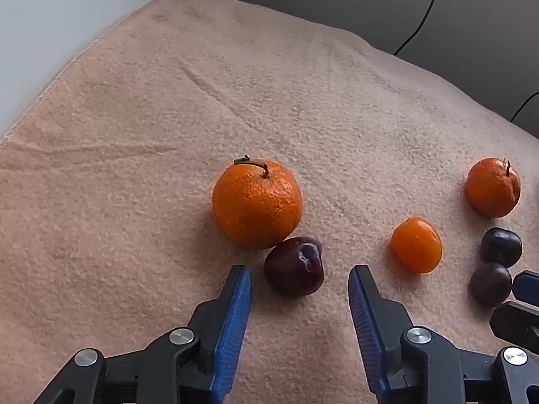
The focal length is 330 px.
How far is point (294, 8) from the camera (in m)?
0.40
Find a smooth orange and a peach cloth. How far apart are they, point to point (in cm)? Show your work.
Smooth orange: at (258, 202), depth ≈ 11.9 cm
Peach cloth: at (83, 236), depth ≈ 10.8 cm
Difference across the image ≈ 7.1 cm
Depth difference = 11.9 − 10.8 = 1.1 cm
Straight-line distance = √(difference across the image² + depth difference²) = √(7.1² + 1.1²) = 7.2 cm
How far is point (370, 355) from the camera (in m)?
0.08
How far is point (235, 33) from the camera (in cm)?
22.8
